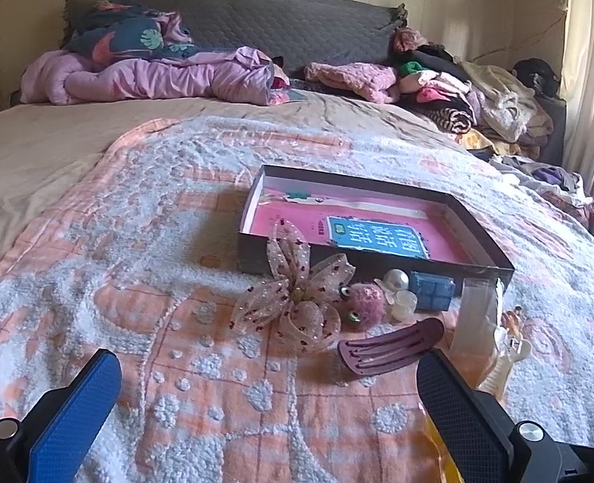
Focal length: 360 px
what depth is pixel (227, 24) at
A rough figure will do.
Its depth is about 6 ft.
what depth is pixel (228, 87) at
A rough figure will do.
Its depth is about 4 ft.
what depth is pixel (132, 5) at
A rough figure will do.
Its depth is about 5 ft.
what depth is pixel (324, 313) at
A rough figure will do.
Its depth is about 1 ft.
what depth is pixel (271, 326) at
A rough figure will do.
Its depth is about 1 ft.
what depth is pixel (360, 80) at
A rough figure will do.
Its depth is about 5 ft.
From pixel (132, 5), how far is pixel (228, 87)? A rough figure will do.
Roughly 3 ft in a straight line.
